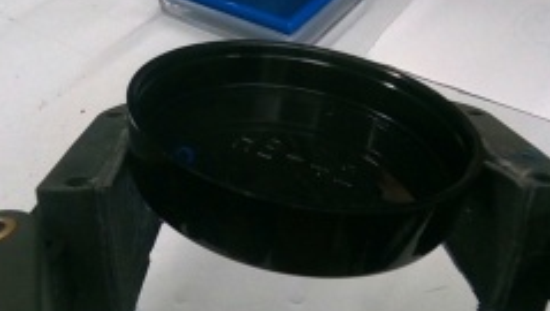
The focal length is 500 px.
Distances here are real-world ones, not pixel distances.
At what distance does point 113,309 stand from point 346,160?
6.0 cm

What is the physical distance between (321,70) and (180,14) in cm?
15.1

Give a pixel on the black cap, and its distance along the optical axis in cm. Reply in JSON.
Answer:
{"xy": [304, 173], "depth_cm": 10.8}

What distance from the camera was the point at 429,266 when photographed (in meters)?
0.15

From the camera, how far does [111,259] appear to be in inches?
3.07

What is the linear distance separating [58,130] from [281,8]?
112mm

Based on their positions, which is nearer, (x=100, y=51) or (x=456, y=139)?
(x=456, y=139)

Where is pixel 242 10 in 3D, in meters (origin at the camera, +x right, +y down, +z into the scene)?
(-0.015, -0.066, 0.229)

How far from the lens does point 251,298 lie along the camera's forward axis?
0.497 ft

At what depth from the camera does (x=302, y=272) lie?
7.5 centimetres

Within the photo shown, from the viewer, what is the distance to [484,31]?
0.734 ft

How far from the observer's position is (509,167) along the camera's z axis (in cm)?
8.6

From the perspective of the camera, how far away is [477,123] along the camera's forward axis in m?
0.10

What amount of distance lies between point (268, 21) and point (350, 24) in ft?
0.14

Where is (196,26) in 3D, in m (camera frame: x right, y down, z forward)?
(-0.039, -0.064, 0.251)

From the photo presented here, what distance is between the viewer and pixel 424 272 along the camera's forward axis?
0.15 meters

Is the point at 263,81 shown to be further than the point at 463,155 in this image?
Yes
